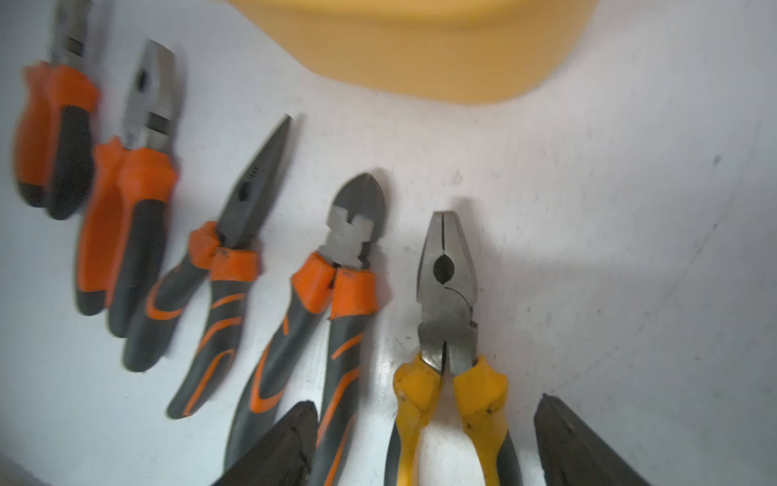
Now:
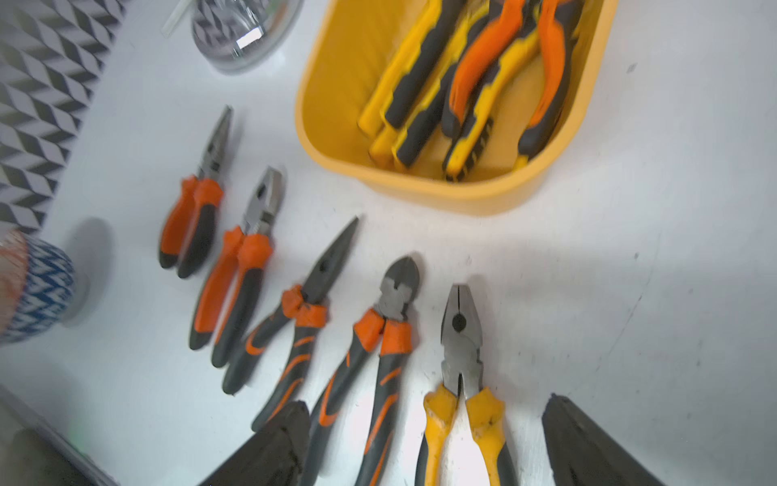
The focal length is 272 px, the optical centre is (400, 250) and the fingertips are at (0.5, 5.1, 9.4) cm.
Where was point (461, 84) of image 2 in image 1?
out of view
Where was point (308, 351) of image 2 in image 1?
[237, 314]
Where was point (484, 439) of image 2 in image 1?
[479, 432]
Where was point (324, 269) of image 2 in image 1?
[245, 196]
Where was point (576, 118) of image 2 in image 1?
out of view
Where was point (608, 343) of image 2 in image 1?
[659, 293]
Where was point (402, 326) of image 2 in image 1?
[360, 276]
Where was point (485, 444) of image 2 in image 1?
[481, 438]
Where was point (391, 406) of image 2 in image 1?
[348, 388]
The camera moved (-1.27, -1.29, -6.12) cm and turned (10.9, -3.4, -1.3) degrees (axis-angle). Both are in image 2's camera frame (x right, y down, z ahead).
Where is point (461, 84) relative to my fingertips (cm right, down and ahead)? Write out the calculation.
Match in image 1: out of view, so can't triangulate
Estimated depth ≈ 17.5 cm
Right of the camera ≈ 3.9 cm
Down from the camera ≈ -10.0 cm
From the fingertips = (right, down, depth) - fingertips = (3.9, -10.0, 17.5) - (0.5, 5.1, 9.4) = (3.4, -15.1, 8.1) cm
Is that point where the fingertips would close? no
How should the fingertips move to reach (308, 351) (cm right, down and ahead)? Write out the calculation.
Match in image 1: (237, 314)
Lens distortion: small
Without the rotation = (237, 314) rotated by (-10.9, 3.4, 1.3) degrees = (247, 365)
Shift in x = 247 - 308 = -61 px
Pixels from centre = 247 - 400 = -153 px
Depth = (focal length × move right - pixels from centre × move ahead) / shift = (272 × (-1.27) - (-153) × (-6.12)) / (-61) = (-345.44 - 936.36) / (-61) = -1281.8 / (-61) = 21.0 cm
Right of the camera ≈ -7.1 cm
Down from the camera ≈ 7.3 cm
From the fingertips = (right, down, depth) - fingertips = (-7.1, 7.3, 21.0) - (0.5, 5.1, 9.4) = (-7.6, 2.2, 11.6) cm
Is that point where the fingertips would close? no
